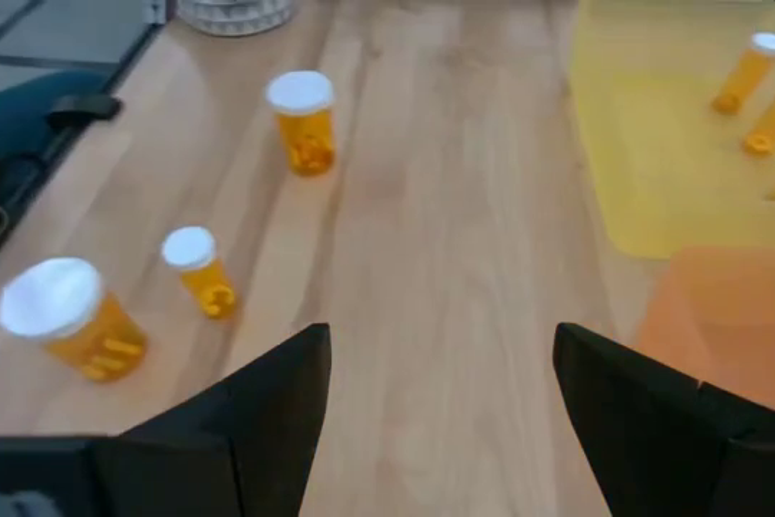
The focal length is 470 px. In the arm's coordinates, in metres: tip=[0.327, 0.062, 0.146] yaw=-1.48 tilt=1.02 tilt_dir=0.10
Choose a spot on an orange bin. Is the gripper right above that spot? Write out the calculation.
Orange bin: pixel (747, 325)
Going straight down, the gripper lands at: (423, 490)
Error right in the image ≈ 0.207 m
Error up in the image ≈ 0.094 m
Image right, in the arm's axes = (cos(yaw), sin(yaw)) = (cos(-1.48), sin(-1.48)) = (0.091, -0.996)
Image up, in the arm's axes = (-sin(yaw), cos(yaw)) = (0.996, 0.091)
Move = error right × image right + error up × image up = 0.207 × (0.091, -0.996) + 0.094 × (0.996, 0.091) = (0.112, -0.198) m
New position = tip + move = (0.327, 0.062) + (0.112, -0.198) = (0.439, -0.136) m
Distance to move = √(0.112² + (-0.198)²) = 0.227 m
Lined up (within 0.02 m)? 0.227 ≥ 0.02, so no
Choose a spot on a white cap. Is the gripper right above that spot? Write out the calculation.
White cap: pixel (52, 296)
Going straight down, the gripper lands at: (423, 490)
Error right in the image ≈ -0.179 m
Error up in the image ≈ 0.072 m
Image right, in the arm's axes = (cos(yaw), sin(yaw)) = (cos(-1.48), sin(-1.48)) = (0.091, -0.996)
Image up, in the arm's axes = (-sin(yaw), cos(yaw)) = (0.996, 0.091)
Move = error right × image right + error up × image up = -0.179 × (0.091, -0.996) + 0.072 × (0.996, 0.091) = (0.055, 0.185) m
New position = tip + move = (0.327, 0.062) + (0.055, 0.185) = (0.382, 0.247) m
Distance to move = √(0.055² + 0.185²) = 0.193 m
Lined up (within 0.02 m)? 0.193 ≥ 0.02, so no
